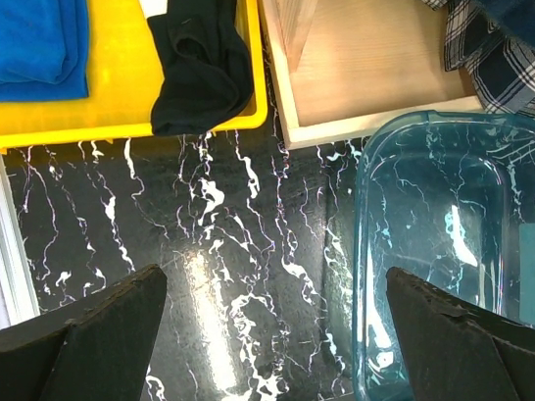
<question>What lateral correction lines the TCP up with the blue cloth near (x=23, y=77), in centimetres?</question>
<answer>28.9 cm to the left</answer>
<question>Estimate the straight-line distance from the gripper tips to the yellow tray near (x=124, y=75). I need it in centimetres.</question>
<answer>41.9 cm</answer>
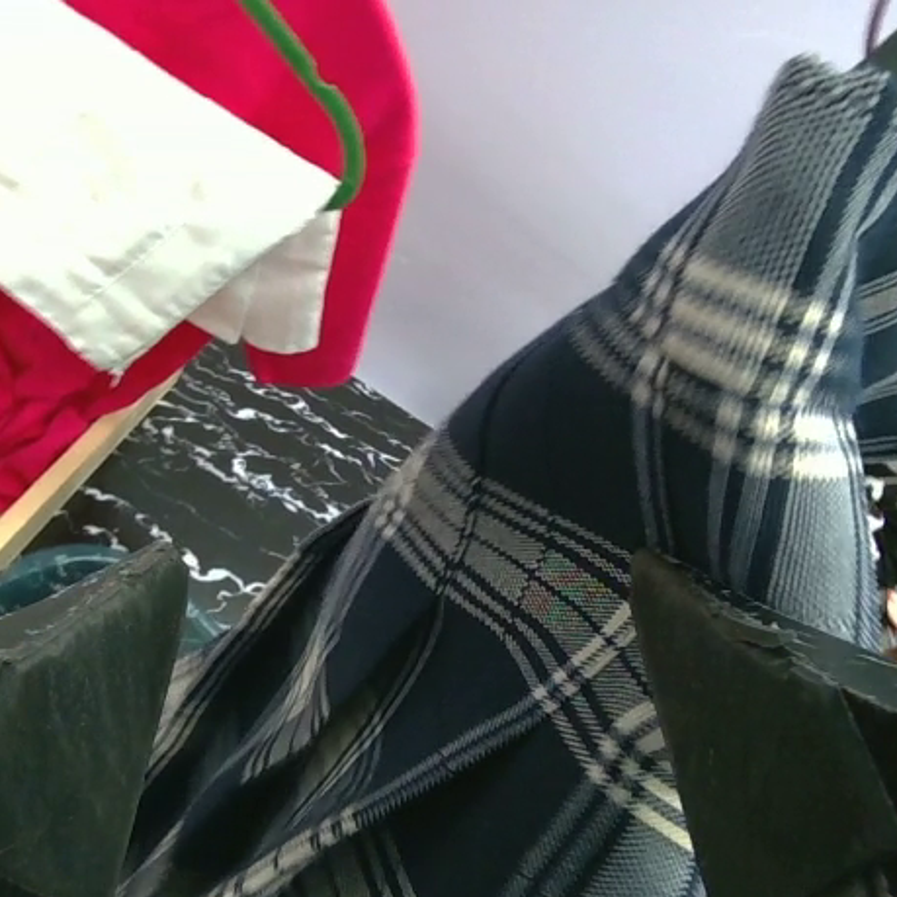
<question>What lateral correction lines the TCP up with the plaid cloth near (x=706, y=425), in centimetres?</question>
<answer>4.5 cm to the right</answer>
